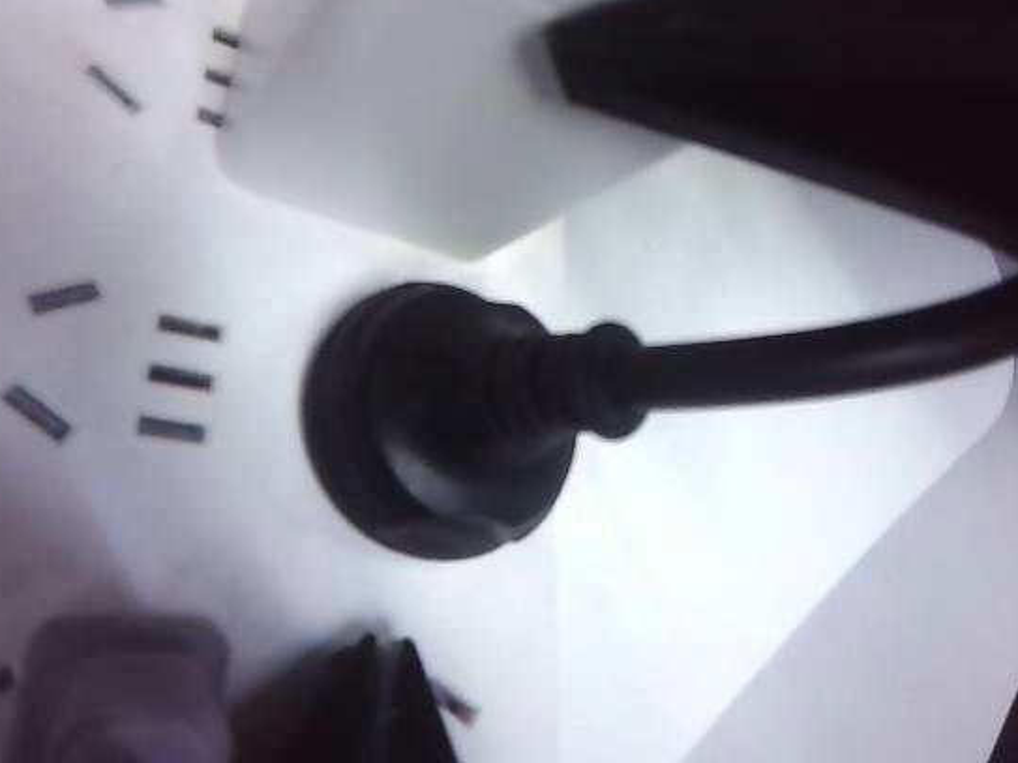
What distance is the glossy round black plug from the camera at (centimetres)? about 9.9 cm
What's the minimum gripper opening that fits around the glossy round black plug (centimetres)? about 3.5 cm
